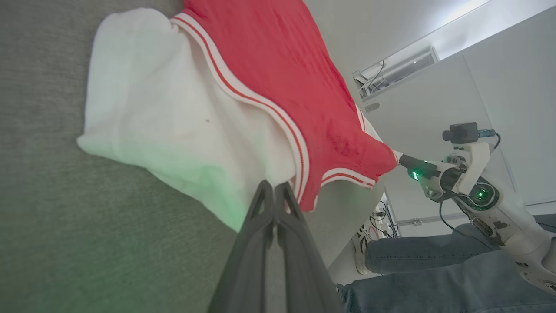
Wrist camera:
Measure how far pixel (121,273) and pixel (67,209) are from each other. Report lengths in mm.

40 millimeters

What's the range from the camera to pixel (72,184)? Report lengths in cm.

9.7 centimeters

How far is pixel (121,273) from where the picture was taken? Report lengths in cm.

10.5 centimeters

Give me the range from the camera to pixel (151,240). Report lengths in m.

0.117 meters

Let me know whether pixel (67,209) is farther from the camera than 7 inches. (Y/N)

N

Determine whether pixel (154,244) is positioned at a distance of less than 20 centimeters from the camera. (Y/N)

Y

